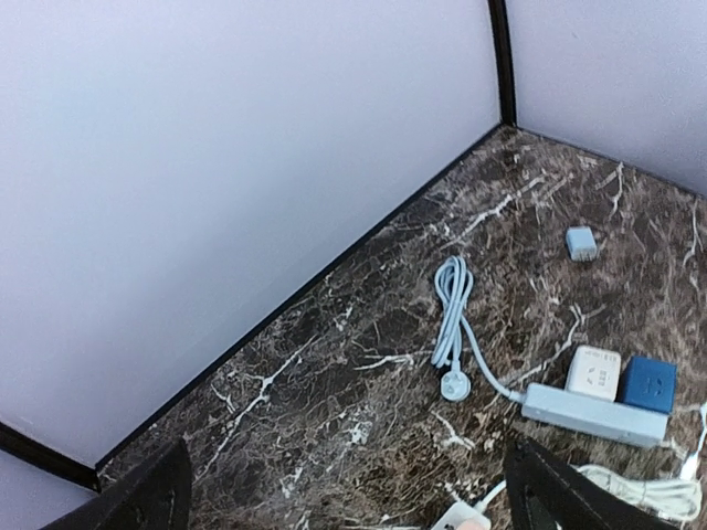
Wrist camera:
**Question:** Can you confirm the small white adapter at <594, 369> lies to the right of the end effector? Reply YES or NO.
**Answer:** YES

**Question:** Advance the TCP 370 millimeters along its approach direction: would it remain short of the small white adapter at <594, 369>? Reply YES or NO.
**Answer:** NO

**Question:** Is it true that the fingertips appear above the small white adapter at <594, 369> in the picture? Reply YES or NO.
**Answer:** NO

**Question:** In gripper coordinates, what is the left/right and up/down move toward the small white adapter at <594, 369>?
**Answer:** right 269 millimeters and down 153 millimeters

